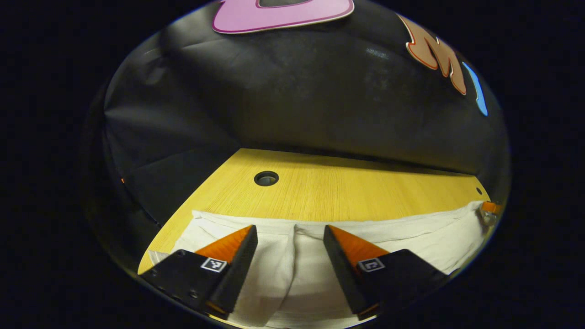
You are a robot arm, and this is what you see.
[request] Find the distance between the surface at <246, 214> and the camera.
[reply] About 229mm
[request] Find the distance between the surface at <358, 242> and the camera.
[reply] About 93mm
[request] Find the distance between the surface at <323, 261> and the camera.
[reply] About 146mm
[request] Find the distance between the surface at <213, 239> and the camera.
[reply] About 173mm
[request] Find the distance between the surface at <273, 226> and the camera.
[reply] About 200mm
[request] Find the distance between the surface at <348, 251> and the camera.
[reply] About 82mm
